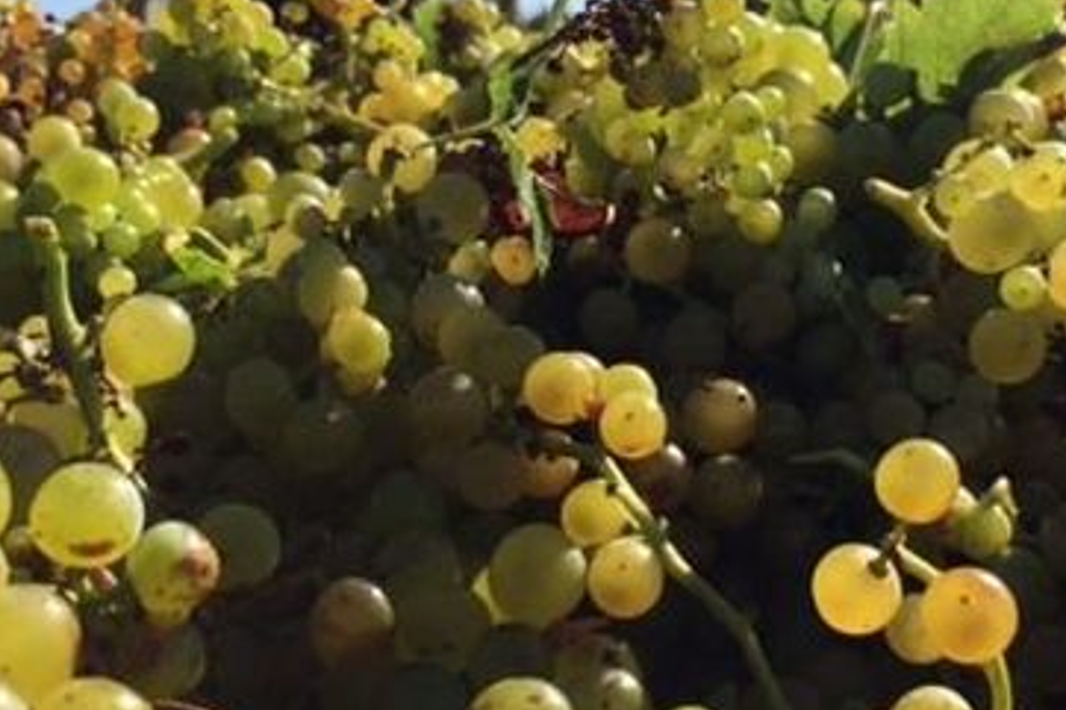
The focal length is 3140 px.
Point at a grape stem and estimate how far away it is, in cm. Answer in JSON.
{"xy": [69, 328], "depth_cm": 42.9}
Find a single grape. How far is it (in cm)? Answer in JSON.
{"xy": [22, 640], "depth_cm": 36.8}
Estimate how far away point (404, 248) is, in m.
0.50
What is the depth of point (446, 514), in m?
0.45
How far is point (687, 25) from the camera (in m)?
0.51
